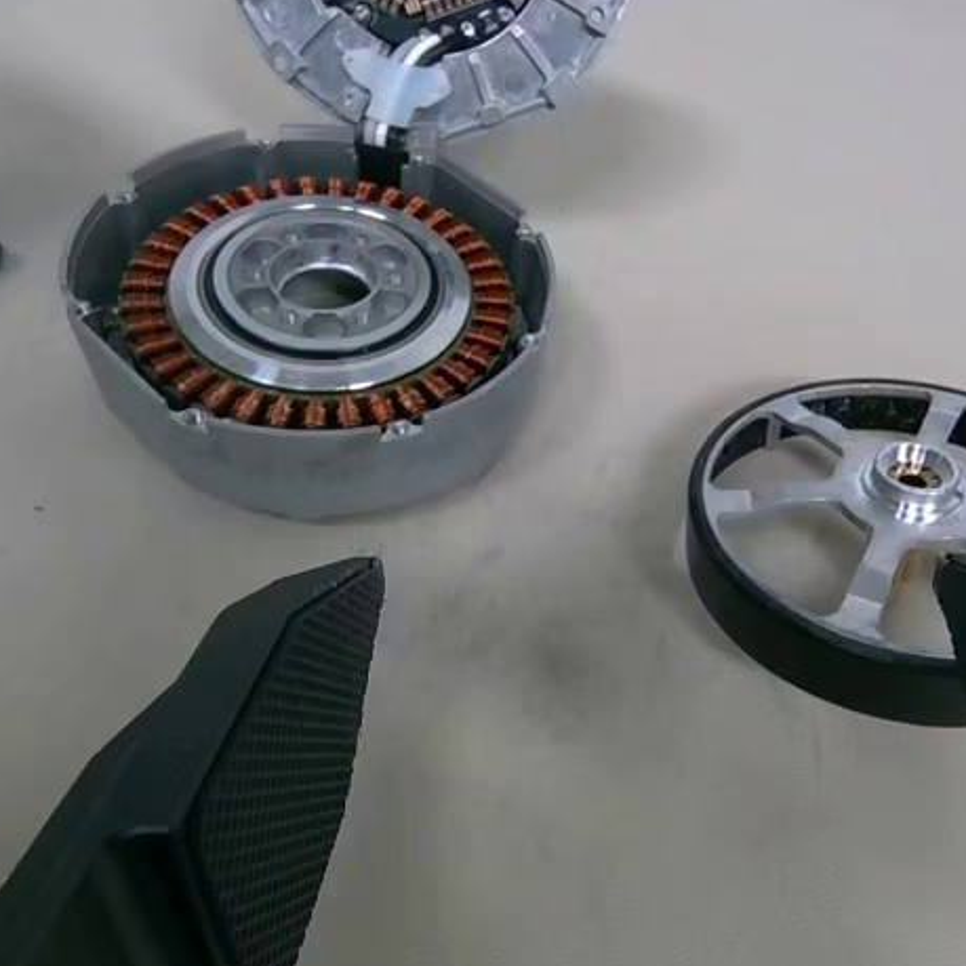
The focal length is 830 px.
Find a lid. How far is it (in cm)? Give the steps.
Pixel: (430, 62)
Edge pixels: (272, 66), (588, 66)
Size in pixels = 588 - 272 = 316 px
Actual size ~ 7.2 cm
Distance from the camera = focal length * actual size / size in pixels = 830 * 7.2 / 316 = 18.9 cm
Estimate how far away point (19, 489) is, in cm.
15.4
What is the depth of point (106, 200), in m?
0.167
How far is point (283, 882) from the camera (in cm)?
6.9
